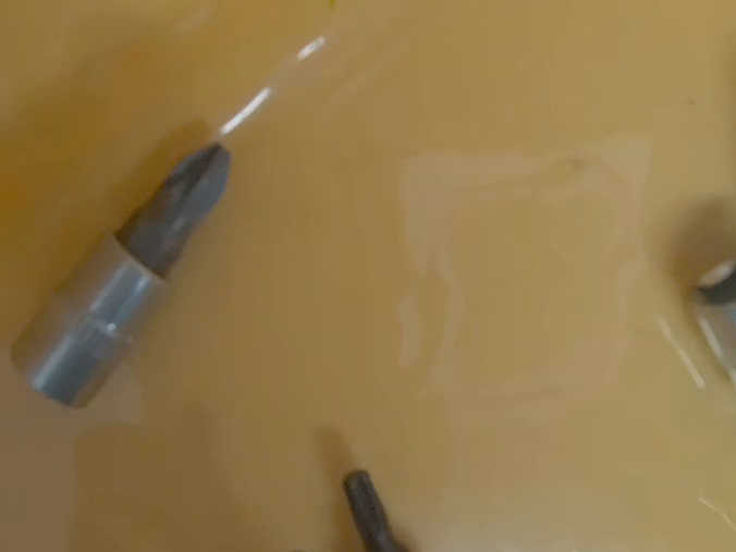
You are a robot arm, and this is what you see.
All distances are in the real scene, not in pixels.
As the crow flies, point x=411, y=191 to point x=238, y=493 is two inches.
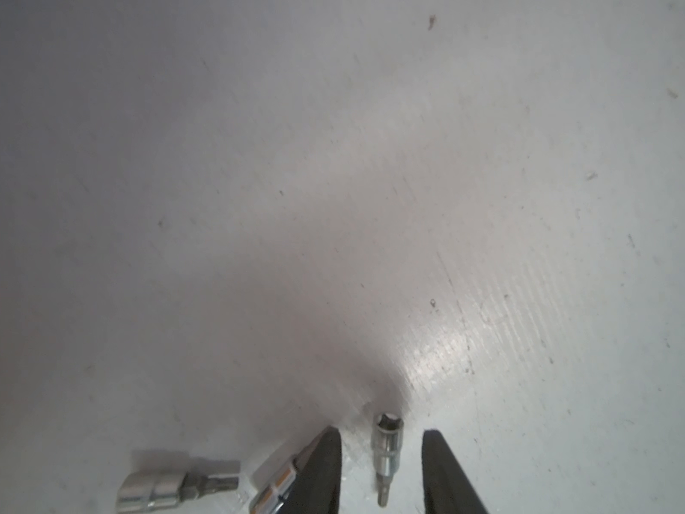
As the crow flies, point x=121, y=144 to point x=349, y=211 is three inches.
